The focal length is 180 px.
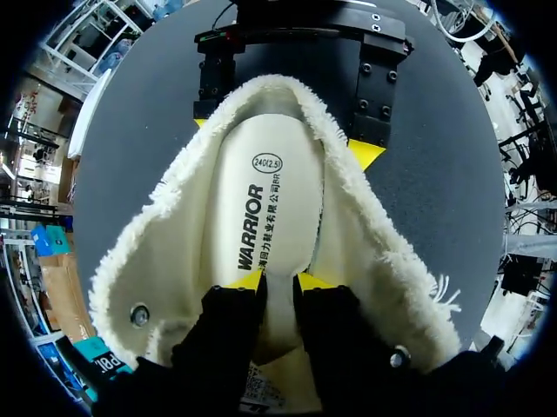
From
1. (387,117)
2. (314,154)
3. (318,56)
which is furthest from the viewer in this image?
(318,56)

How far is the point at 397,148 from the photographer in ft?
0.368

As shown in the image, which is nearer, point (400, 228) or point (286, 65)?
point (400, 228)

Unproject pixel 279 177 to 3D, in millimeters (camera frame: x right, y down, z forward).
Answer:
(0, -14, 97)

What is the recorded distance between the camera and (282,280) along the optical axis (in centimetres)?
9.9

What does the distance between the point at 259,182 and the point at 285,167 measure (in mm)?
16

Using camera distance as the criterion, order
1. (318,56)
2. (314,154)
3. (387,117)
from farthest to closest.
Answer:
(318,56) → (314,154) → (387,117)

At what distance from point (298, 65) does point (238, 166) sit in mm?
115

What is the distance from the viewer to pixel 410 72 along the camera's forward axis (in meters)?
0.112

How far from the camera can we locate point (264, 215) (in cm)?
9.8

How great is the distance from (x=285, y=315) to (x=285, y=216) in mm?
57

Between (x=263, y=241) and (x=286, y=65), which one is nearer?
(x=263, y=241)

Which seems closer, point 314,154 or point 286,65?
point 314,154

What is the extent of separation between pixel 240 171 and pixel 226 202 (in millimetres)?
19

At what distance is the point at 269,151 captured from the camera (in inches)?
3.81

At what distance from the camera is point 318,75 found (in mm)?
126

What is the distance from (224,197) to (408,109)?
0.160 meters

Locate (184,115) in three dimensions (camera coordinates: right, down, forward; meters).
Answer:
(-0.092, -0.085, 0.143)

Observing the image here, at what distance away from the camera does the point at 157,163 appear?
144 millimetres

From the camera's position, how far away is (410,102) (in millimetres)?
112

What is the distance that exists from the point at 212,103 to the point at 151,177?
101mm

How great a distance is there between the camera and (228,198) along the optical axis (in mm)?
99

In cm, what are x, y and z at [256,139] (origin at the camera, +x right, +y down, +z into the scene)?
(-1.3, -3.6, 9.7)
